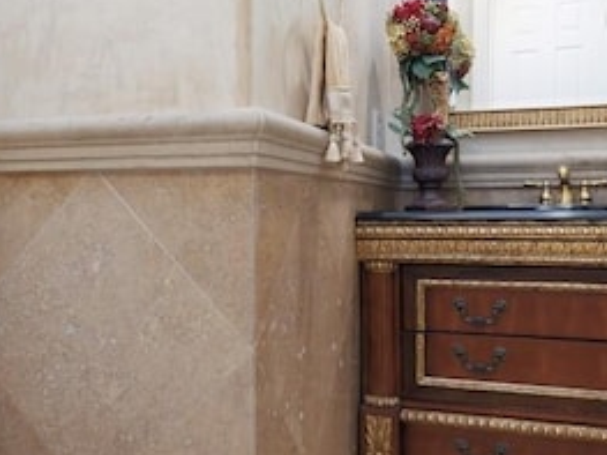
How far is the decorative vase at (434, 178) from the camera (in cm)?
218.2
